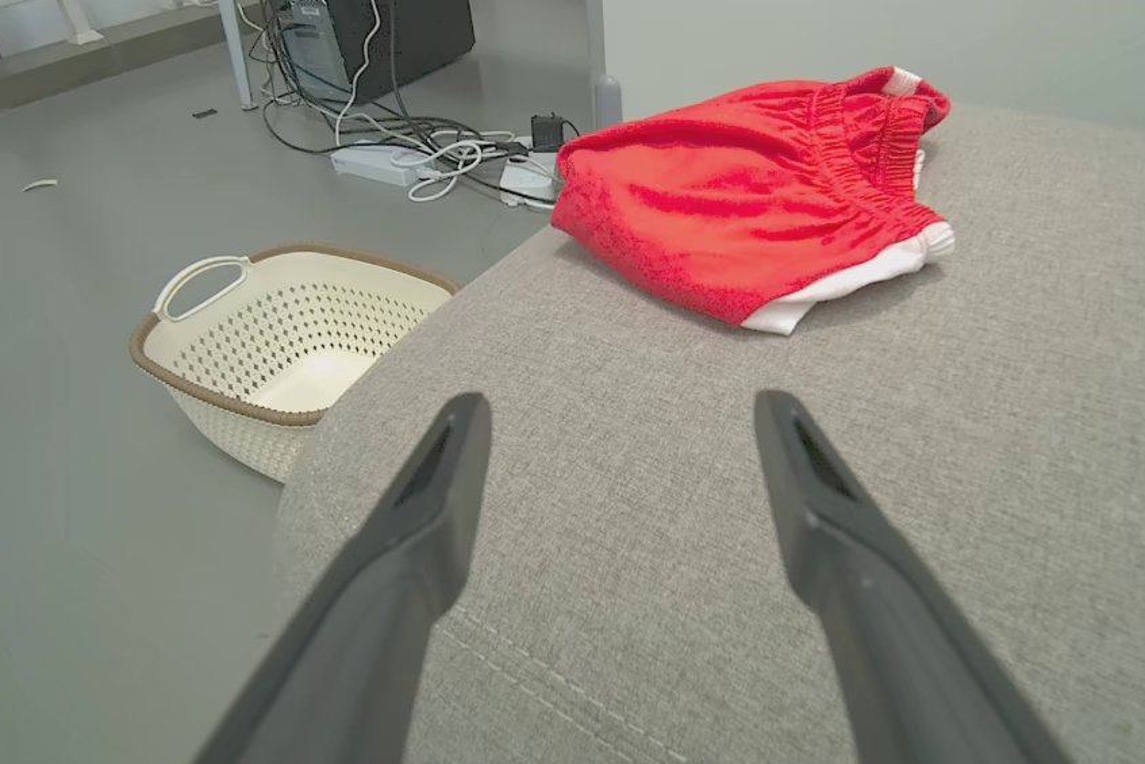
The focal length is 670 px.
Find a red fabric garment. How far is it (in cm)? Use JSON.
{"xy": [744, 194], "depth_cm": 29.7}
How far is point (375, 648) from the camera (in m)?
0.07
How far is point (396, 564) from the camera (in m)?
0.07
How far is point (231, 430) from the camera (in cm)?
61.0
